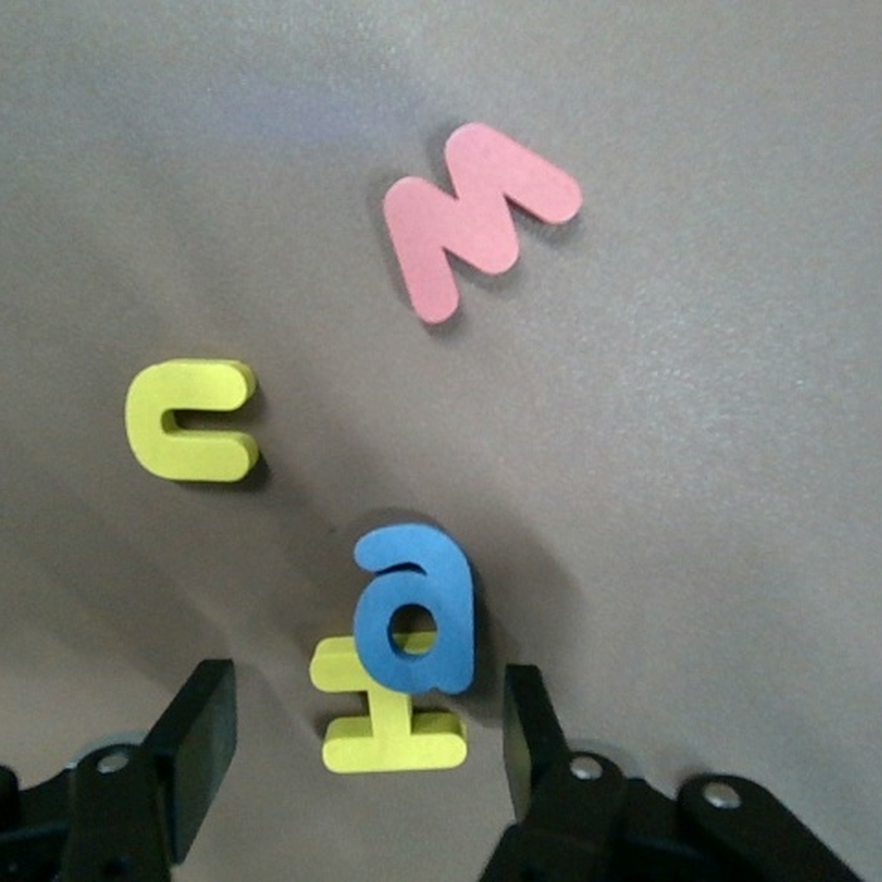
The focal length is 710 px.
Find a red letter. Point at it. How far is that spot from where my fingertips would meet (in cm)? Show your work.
Where the fingertips would meet: pixel (369, 718), depth ≈ 16.4 cm
Red letter: pixel (473, 230), depth ≈ 12.7 cm
Forward = object depth − fingertip depth = 12.7 − 16.4 = -3.7 cm
Right of the fingertips ≈ 2.1 cm
Down from the fingertips ≈ -10.1 cm
Distance = √(forward² + right² + down²) = √((-3.7)² + 2.1² + (-10.1)²) = 11.0 cm
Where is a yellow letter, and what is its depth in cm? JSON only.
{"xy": [394, 721], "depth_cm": 15.2}
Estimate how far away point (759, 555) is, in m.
0.147
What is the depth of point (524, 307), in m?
0.137
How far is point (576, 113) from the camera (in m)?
0.128
